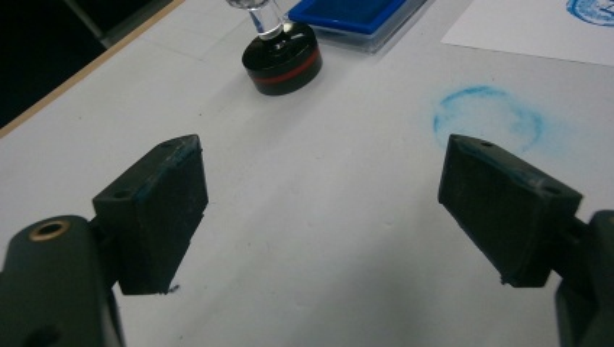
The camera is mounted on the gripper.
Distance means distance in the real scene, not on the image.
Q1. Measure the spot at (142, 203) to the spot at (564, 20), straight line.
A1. 222mm.

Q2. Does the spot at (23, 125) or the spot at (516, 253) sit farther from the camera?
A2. The spot at (23, 125).

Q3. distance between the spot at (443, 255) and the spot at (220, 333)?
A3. 96mm.

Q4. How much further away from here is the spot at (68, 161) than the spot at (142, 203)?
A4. 184mm.

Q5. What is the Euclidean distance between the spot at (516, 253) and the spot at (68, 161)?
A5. 304mm.

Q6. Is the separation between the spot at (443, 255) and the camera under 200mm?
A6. Yep.

